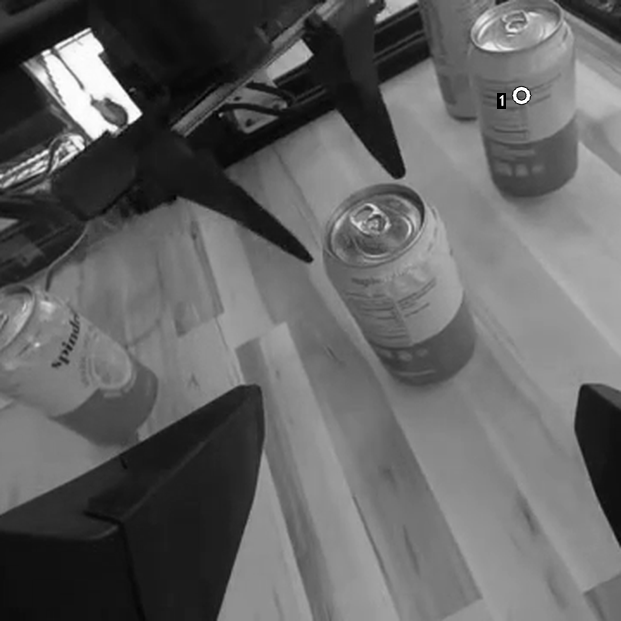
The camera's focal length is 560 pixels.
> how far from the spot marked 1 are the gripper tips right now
0.286 metres.
